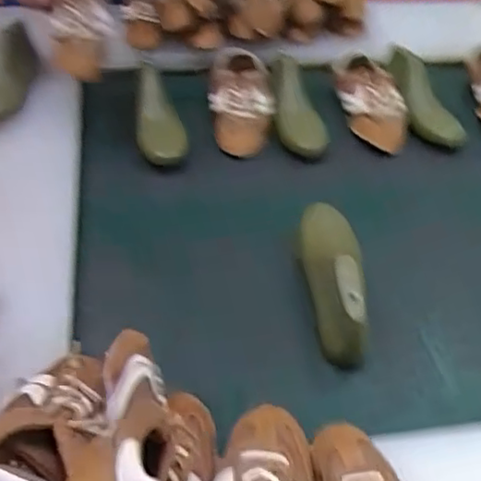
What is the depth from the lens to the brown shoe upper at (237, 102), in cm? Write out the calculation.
Edge pixels: (229, 47), (251, 156)
True size across the view ≈ 19.8 cm
Apparent size = sqrt((251 - 229)^2 + (156 - 47)^2) = 111 px
Focal length ≈ 650 px
Depth = focal length * true size / apparent size = 650 * 19.8 / 111 = 115.9 cm
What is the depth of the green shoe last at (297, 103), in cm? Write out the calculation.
Edge pixels: (274, 60), (318, 158)
True size across the view ≈ 19.3 cm
Apparent size = sqrt((318 - 274)^2 + (158 - 60)^2) = 107 px
Depth = focal length * true size / apparent size = 650 * 19.3 / 107 = 117.2 cm
